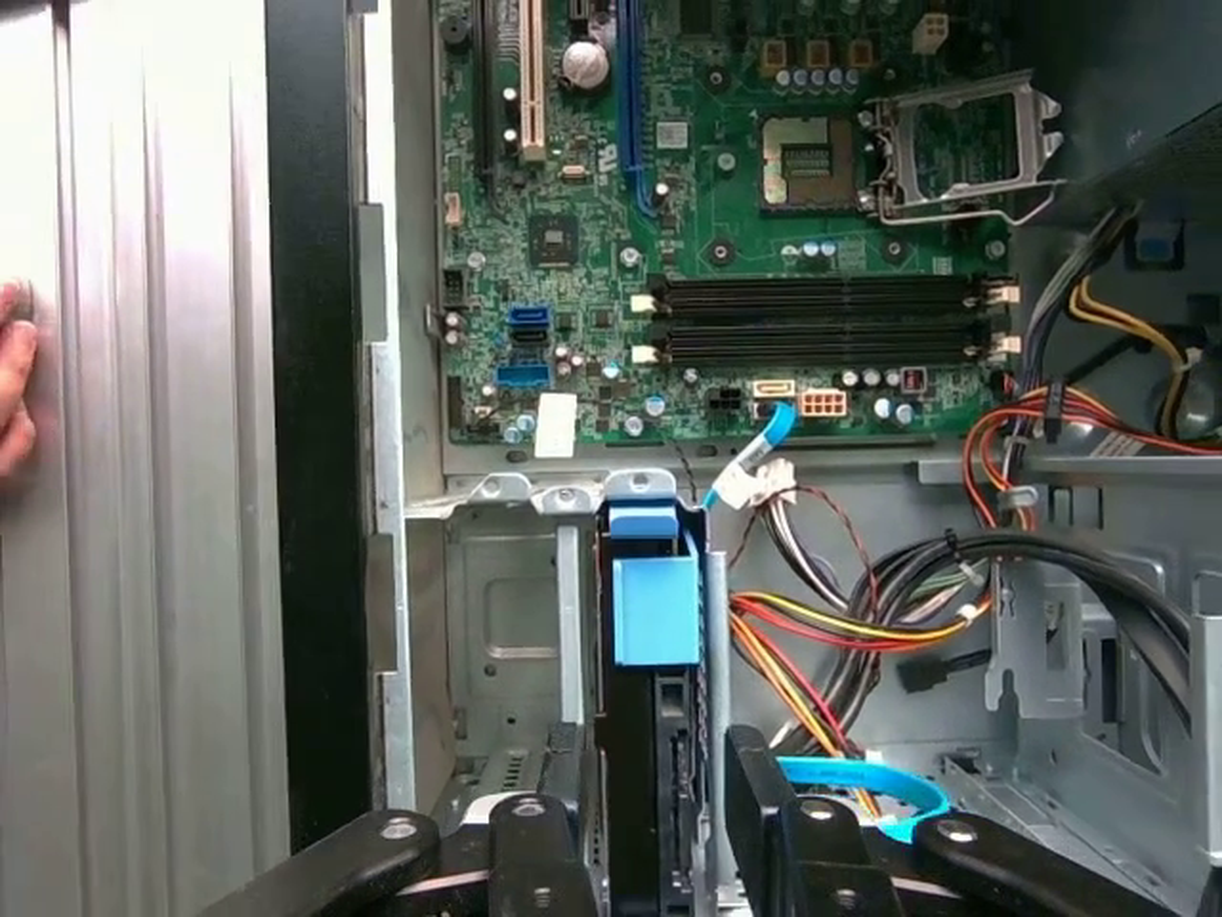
If a robot asked for the rightmost of the processor chip at [808, 161] and the small square chip at [554, 234] picked the processor chip at [808, 161], did it make a mistake?
Answer: no
Turn this picture upside down. Is the processor chip at [808, 161] then on the left or right of the small square chip at [554, 234]?
Answer: left
